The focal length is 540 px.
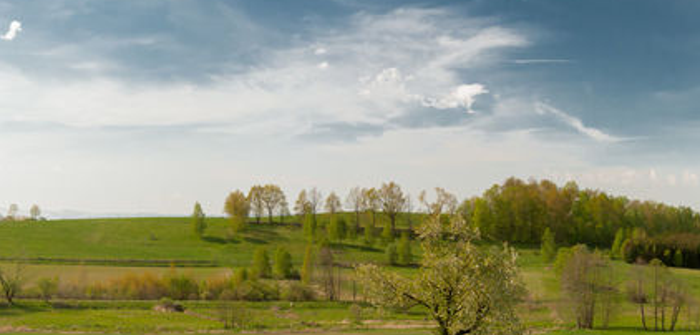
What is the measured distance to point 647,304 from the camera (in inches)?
3144

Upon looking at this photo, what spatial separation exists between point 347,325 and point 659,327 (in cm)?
3954

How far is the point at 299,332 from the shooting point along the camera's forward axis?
64.9 m

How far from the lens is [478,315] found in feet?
109

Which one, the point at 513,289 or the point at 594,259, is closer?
the point at 513,289

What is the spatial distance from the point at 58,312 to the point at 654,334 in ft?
252

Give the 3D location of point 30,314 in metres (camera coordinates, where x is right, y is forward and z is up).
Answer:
(-44.63, 72.73, -20.57)

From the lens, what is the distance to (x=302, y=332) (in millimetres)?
65115

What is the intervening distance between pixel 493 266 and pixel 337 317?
163 feet

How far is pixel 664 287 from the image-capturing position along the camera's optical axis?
73.7 m

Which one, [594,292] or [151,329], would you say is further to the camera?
[594,292]

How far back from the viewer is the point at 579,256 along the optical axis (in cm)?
7783

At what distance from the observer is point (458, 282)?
3383cm

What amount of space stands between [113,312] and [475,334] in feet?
194

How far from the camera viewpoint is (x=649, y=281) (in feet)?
253

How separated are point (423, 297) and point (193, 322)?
150 feet

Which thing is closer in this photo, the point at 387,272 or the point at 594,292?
the point at 387,272

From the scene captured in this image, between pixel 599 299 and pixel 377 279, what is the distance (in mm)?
50753

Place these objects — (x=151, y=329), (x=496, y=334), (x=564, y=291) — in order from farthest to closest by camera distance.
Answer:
(x=564, y=291) → (x=151, y=329) → (x=496, y=334)

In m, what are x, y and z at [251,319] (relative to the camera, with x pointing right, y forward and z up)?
(-13.39, 72.28, -20.42)

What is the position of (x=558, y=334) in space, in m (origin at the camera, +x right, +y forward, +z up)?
(23.26, 63.30, -18.76)

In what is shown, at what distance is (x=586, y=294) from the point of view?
237 ft

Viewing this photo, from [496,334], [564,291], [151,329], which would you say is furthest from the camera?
[564,291]
